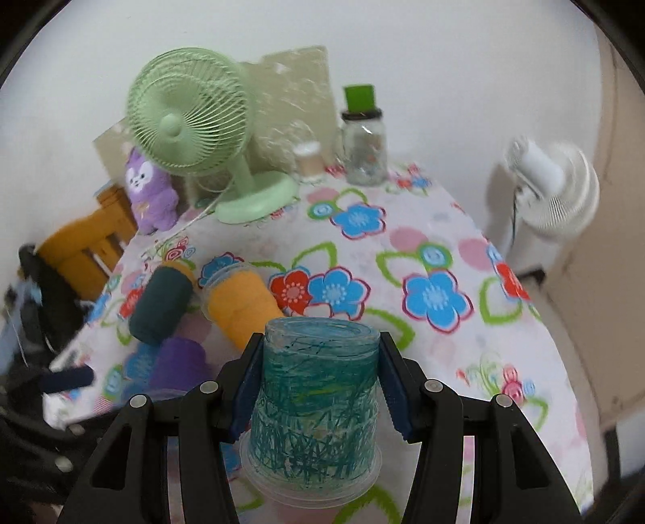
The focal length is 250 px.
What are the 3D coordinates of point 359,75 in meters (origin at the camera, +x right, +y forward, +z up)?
(0.081, 0.387, 0.414)

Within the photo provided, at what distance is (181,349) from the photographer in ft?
0.66

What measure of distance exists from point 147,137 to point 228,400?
0.39m

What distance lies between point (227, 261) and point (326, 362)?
1.009 ft

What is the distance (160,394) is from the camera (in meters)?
0.15

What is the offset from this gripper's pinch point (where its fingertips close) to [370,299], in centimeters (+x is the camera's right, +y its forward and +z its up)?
(5.4, 13.7, 1.1)

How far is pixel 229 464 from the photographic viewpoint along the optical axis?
16.5cm

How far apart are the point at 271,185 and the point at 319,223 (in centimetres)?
15.3

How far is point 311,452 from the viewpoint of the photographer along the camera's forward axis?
0.270 ft

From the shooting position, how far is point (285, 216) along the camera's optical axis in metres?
0.41

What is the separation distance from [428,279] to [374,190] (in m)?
0.22

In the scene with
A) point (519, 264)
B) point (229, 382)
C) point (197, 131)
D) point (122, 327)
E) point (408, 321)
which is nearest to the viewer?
point (229, 382)

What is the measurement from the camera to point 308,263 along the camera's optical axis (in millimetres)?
321

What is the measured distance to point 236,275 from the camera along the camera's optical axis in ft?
0.75

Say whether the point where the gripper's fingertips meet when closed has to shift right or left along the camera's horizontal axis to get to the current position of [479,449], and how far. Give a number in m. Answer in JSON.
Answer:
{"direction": "right", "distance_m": 0.052}

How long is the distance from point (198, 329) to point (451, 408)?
0.29 meters

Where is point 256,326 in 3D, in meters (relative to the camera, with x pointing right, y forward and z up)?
(-0.055, 0.205, -0.043)

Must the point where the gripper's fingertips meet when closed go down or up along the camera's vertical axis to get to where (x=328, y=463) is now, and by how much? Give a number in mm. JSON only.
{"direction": "down", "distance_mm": 42}

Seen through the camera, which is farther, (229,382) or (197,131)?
(197,131)

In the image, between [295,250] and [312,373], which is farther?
[295,250]

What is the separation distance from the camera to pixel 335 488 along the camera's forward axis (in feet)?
0.27

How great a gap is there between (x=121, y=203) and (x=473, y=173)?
96.1 centimetres

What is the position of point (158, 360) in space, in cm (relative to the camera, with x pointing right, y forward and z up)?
(-15.2, 18.8, -7.9)

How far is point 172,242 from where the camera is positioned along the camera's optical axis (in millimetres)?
435

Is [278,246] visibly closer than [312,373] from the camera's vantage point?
No

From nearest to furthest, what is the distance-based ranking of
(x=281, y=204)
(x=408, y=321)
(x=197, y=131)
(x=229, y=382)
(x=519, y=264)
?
(x=229, y=382), (x=408, y=321), (x=197, y=131), (x=281, y=204), (x=519, y=264)

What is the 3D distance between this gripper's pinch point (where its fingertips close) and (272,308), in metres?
0.10
